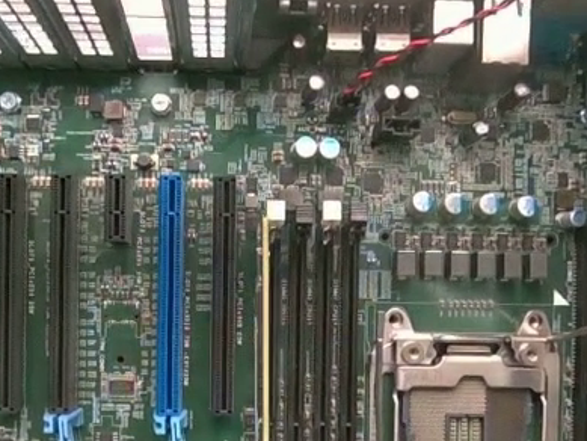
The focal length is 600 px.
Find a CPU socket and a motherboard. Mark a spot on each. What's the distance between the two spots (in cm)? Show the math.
CPU socket: at (467, 400), depth ≈ 23.1 cm
Motherboard: at (239, 340), depth ≈ 23.1 cm
Offset across the image ≈ 9.2 cm
Depth offset = 23.1 - 23.1 = 0.0 cm
Straight-line distance = √(offset across the image² + depth offset²) = √(9.2² + 0.0²) = 9.2 cm
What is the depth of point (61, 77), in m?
0.230
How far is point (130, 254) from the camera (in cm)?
23.1
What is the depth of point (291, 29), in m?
0.223
